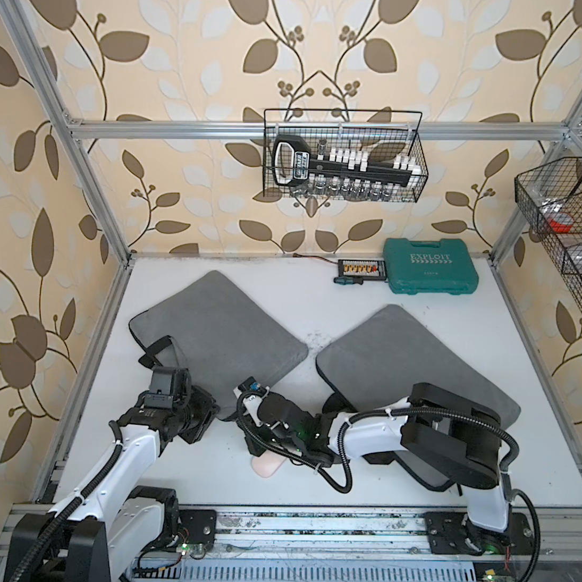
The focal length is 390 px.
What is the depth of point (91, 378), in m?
0.98
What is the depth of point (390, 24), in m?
0.79
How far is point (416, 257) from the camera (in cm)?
116.3
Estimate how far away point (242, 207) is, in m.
1.13
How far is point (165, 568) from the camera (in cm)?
73.7
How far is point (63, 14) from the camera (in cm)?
77.9
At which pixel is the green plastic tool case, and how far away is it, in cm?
(446, 267), 114.3 cm
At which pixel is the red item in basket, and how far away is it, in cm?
(559, 222), 82.3 cm
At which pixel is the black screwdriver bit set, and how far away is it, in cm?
(350, 271), 117.3 cm
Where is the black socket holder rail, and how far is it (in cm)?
(293, 165), 86.8 cm
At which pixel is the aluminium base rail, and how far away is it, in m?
(269, 536), 0.762 m
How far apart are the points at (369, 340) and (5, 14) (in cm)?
103.1
